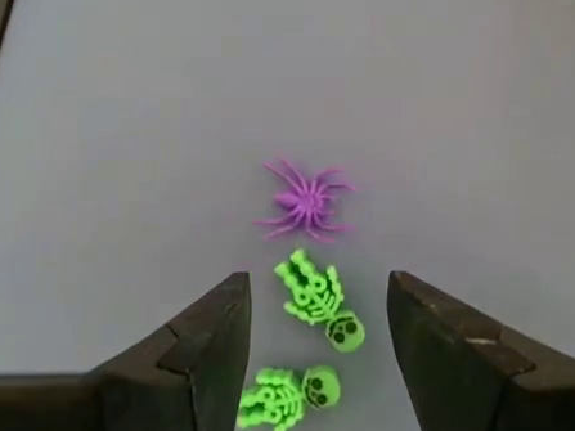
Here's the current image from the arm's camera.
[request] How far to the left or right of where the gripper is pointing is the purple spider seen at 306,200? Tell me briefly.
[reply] Estimate: 0.002 metres left.
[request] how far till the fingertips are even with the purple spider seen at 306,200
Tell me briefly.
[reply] About 0.034 metres.
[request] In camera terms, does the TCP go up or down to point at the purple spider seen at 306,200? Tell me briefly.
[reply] Go up to aim at the purple spider seen at 306,200.
